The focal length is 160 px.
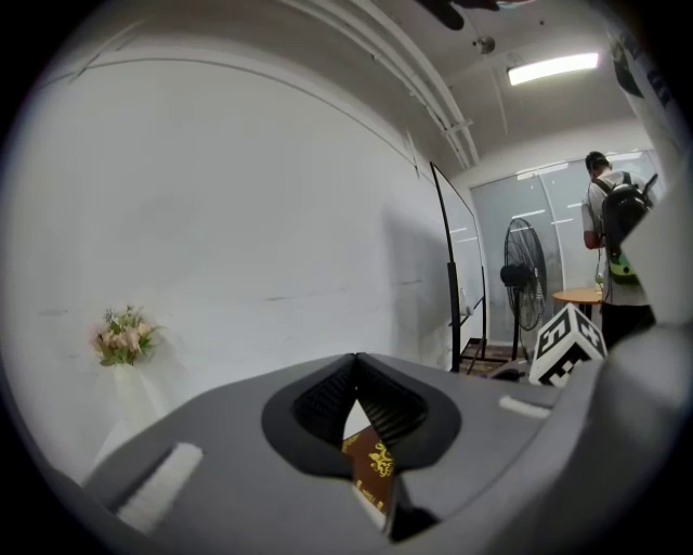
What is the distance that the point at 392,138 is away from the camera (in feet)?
3.762

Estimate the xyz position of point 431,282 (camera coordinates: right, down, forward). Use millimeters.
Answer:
(660, 47, 1204)

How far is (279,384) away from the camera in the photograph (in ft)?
0.220

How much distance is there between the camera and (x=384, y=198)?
91.0 centimetres

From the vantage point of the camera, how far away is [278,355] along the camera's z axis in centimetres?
45.9

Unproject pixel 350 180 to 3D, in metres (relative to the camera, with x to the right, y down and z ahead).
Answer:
(0.011, -0.476, 0.738)

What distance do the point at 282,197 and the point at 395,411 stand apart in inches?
24.44

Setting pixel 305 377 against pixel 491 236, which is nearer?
pixel 305 377

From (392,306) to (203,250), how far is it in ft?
2.740

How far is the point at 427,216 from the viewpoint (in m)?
1.309

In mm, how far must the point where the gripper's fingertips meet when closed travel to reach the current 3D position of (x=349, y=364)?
15

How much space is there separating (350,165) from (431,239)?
0.937 metres

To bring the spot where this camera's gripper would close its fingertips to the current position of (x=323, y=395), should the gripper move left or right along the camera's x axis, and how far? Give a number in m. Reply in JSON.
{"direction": "left", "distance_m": 0.021}

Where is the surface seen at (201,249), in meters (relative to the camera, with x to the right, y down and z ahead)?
(-0.397, -0.072, 0.352)

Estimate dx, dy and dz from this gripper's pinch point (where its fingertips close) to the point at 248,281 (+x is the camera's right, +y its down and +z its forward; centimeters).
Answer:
(-29.8, -3.9, 32.1)

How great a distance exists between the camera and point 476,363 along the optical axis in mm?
1488

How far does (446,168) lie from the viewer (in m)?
2.186

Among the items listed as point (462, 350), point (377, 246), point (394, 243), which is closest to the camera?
point (377, 246)

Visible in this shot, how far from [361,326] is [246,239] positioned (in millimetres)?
554

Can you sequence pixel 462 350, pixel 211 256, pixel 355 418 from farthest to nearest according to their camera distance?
pixel 462 350, pixel 355 418, pixel 211 256

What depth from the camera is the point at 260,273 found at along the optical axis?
17.95 inches

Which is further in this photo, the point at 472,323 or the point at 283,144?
the point at 472,323

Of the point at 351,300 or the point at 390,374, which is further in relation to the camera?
the point at 351,300

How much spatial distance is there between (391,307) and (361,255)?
331 mm

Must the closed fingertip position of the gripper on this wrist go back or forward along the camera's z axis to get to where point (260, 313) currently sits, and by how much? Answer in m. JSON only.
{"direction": "forward", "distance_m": 0.333}

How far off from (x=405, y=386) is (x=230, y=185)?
2.022 feet

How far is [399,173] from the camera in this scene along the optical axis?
1.077 m
